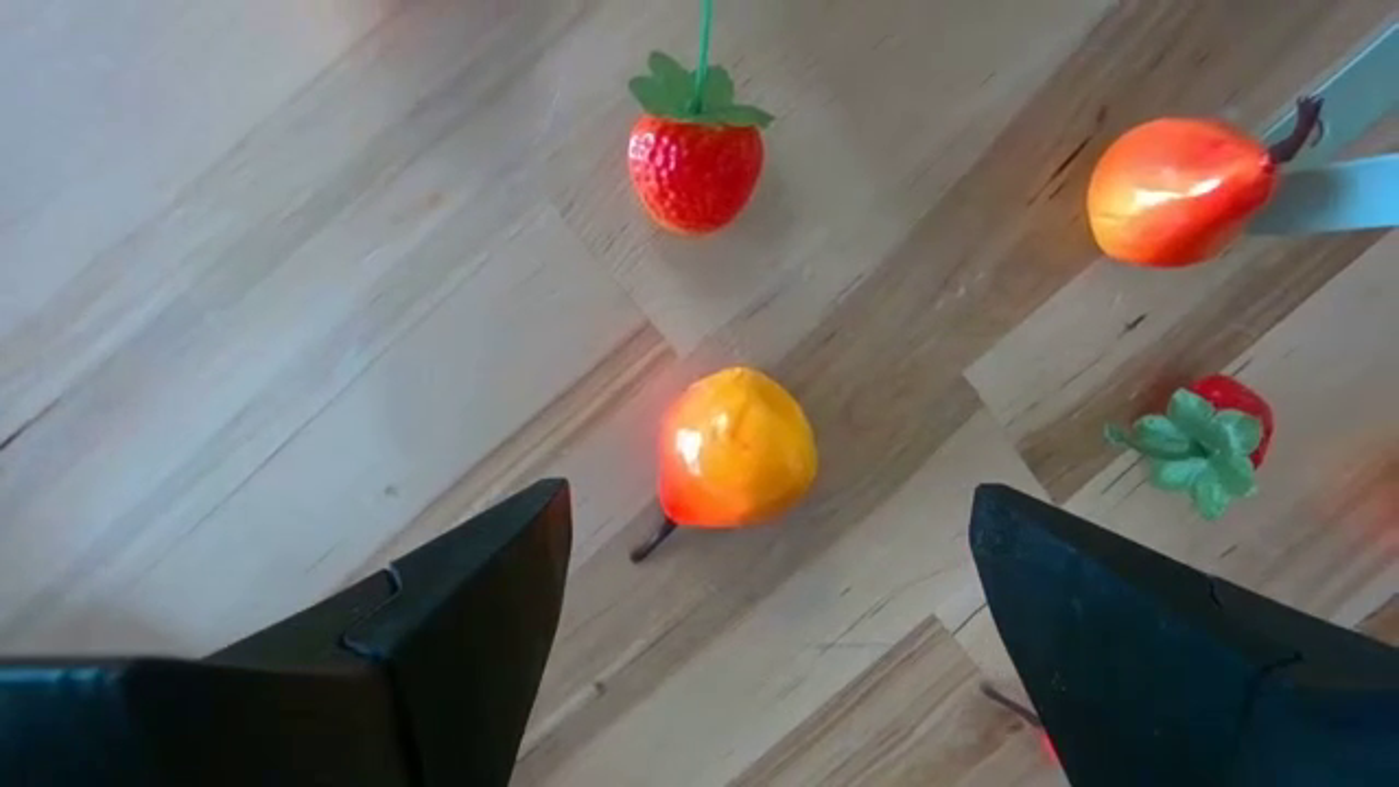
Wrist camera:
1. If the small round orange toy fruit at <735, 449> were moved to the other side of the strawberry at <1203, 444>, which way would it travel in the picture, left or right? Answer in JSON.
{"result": "right"}
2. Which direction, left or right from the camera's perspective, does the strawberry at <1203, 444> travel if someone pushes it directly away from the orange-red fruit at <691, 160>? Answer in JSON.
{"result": "right"}
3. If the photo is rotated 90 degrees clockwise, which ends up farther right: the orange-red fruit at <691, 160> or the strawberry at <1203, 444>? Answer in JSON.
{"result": "the orange-red fruit"}
